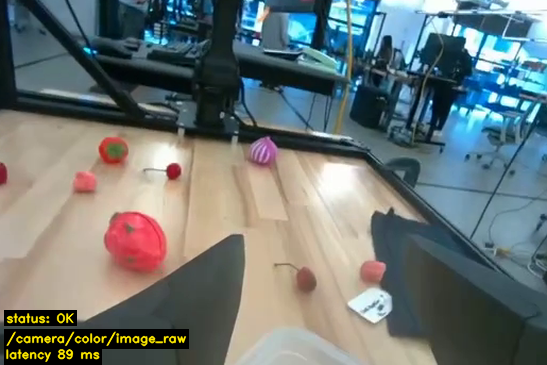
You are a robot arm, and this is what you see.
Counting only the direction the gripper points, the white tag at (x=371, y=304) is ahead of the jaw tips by 193 mm.
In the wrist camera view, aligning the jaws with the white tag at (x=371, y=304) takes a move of 67 mm to the right and 182 mm down.
